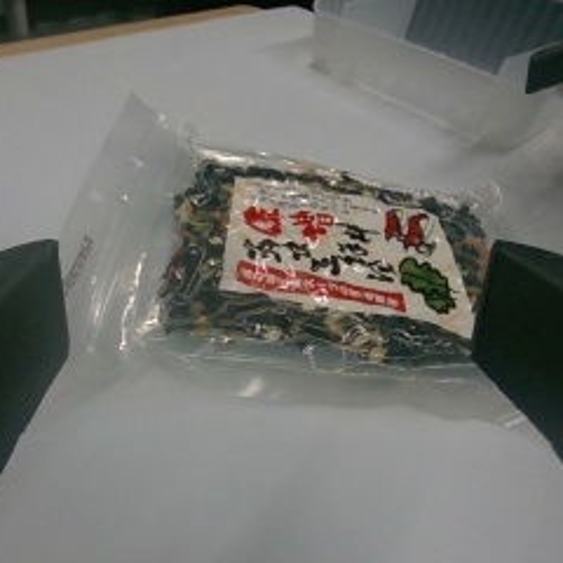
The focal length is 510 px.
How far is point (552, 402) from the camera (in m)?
0.080
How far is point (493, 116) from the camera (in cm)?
39.8
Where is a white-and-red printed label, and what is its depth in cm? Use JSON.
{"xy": [334, 252], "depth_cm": 25.0}
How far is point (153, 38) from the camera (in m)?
0.495
